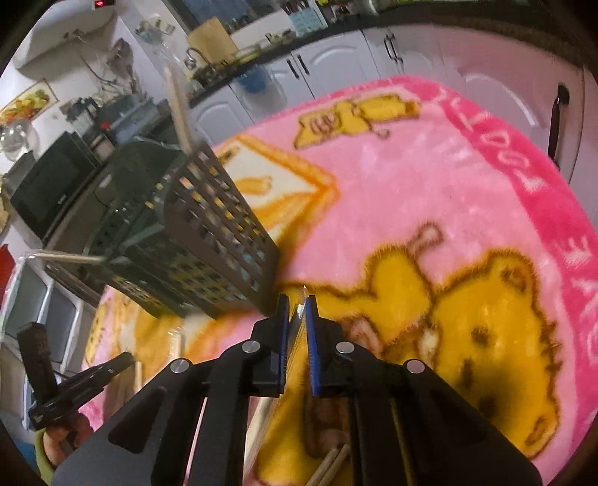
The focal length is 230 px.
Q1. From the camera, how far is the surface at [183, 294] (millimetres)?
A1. 170

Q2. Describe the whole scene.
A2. A dark gripper reaches over a surface covered with a pink cloth printed with yellow cartoon bears. A dark perforated basket sits on the cloth with thin sticks around it, and a hand holding a black device is at the lower left. White kitchen cabinets and a cluttered counter are in the background.

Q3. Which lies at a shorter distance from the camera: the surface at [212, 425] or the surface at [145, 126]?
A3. surface at [212, 425]

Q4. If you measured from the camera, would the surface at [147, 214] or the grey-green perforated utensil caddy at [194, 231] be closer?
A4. grey-green perforated utensil caddy at [194, 231]

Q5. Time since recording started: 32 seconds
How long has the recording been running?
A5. The recording has been running for 32 seconds.

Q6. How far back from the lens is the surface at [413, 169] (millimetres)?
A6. 199

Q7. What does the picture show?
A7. It shows a gripper working over a pink bear-print cloth with a dark perforated basket on it, in a kitchen.

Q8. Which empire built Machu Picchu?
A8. Machu Picchu was built by the Inca Empire.

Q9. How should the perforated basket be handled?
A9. Grip it gently by a rim or wall and keep it steady so it doesn't tip over.

